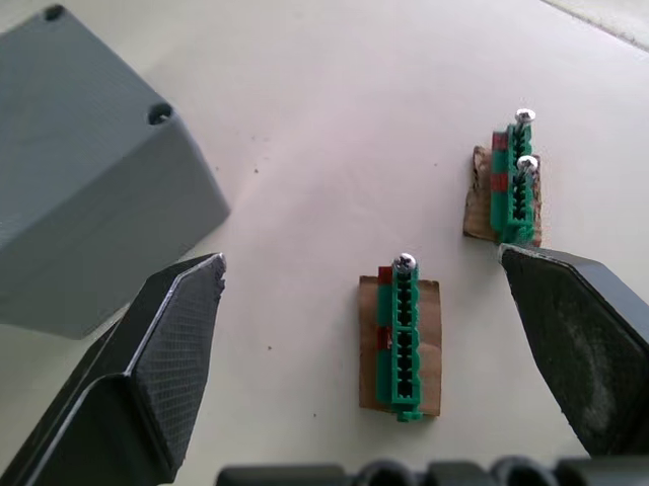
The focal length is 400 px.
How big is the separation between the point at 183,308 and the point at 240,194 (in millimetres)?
92

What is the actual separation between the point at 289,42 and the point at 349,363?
15.3 centimetres

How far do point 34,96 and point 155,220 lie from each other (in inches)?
1.90

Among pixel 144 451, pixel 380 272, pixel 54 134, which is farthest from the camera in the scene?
pixel 380 272

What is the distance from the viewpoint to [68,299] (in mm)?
125

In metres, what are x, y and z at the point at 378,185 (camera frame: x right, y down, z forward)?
(0.022, -0.022, 0.158)

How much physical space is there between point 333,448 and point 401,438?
0.82 inches

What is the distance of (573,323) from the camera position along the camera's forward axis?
7.2 cm

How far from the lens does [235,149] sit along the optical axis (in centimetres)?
17.0

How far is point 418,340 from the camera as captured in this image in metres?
0.117

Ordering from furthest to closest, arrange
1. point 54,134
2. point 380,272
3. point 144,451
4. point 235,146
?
point 235,146, point 380,272, point 54,134, point 144,451

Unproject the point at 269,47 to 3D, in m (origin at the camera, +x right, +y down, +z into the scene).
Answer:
(-0.026, -0.095, 0.192)

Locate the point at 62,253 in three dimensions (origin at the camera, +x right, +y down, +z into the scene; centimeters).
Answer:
(-7.3, 0.4, 11.0)

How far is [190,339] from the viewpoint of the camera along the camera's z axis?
0.078 metres

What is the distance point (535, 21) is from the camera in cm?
18.6

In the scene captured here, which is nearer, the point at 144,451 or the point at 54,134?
the point at 144,451

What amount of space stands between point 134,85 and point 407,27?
0.137m

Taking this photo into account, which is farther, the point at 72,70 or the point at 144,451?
the point at 72,70

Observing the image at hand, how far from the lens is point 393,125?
0.169m

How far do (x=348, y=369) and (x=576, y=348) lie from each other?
74 millimetres

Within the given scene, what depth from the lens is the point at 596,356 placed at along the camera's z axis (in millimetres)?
66

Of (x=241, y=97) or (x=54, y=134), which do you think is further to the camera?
(x=241, y=97)

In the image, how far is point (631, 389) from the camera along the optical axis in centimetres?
5.9
